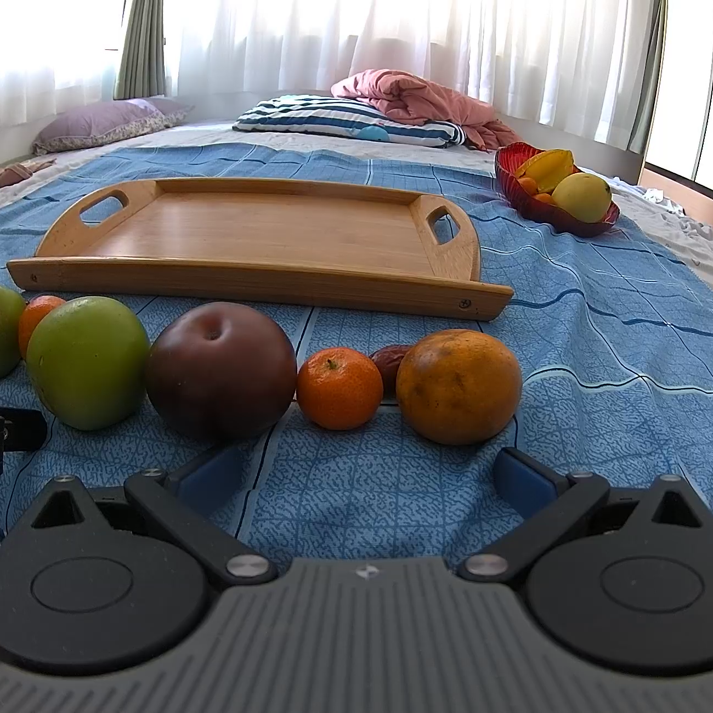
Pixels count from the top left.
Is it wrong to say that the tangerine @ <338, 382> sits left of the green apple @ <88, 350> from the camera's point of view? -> yes
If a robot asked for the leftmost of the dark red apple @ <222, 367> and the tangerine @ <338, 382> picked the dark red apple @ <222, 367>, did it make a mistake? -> no
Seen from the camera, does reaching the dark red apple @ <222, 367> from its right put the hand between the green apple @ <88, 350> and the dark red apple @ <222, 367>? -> no
